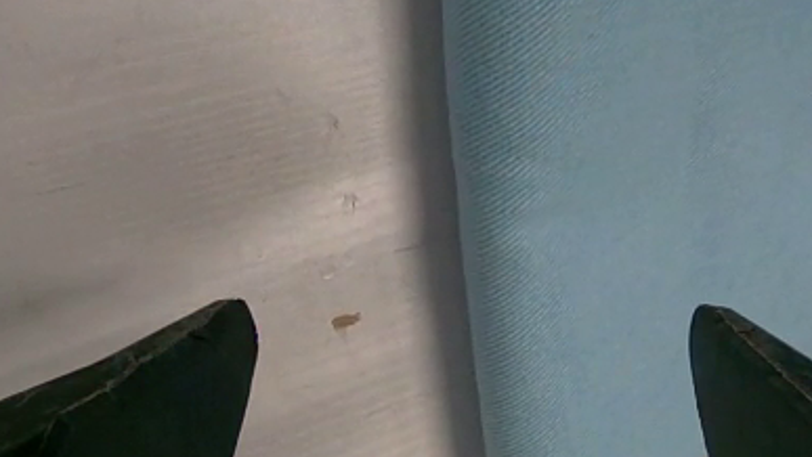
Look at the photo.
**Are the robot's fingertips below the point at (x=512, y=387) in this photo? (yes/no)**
No.

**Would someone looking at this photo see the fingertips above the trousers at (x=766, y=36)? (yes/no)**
No.

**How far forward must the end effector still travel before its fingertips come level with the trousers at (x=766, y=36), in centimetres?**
The trousers at (x=766, y=36): 10.9 centimetres.

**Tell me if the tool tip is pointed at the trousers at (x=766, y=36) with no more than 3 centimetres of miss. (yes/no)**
no

